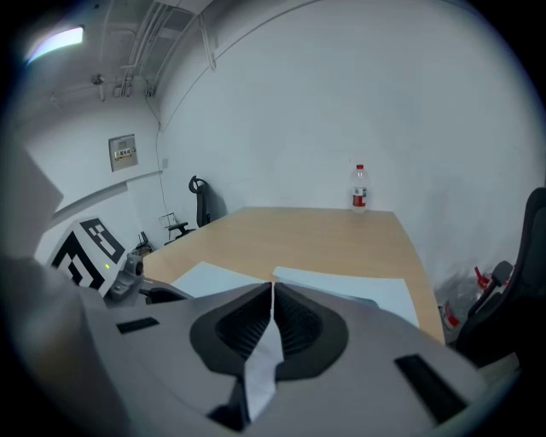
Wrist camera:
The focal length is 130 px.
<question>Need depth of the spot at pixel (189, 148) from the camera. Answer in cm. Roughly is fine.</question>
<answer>about 119 cm</answer>
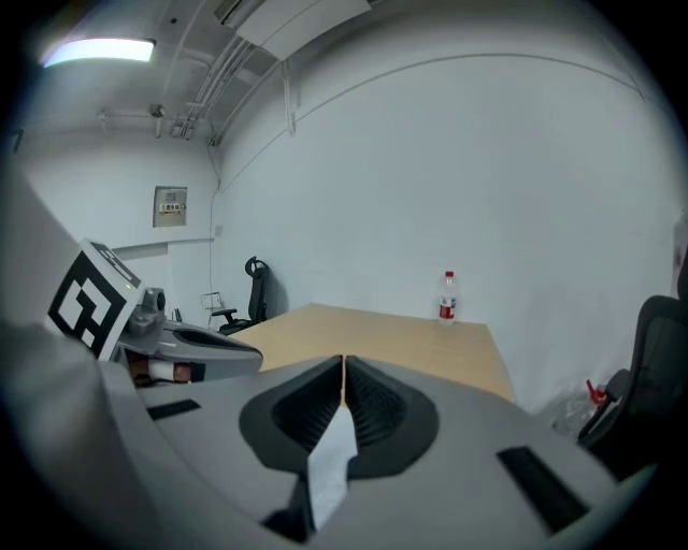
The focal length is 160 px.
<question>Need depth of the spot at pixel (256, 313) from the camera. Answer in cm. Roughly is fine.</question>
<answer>about 112 cm</answer>
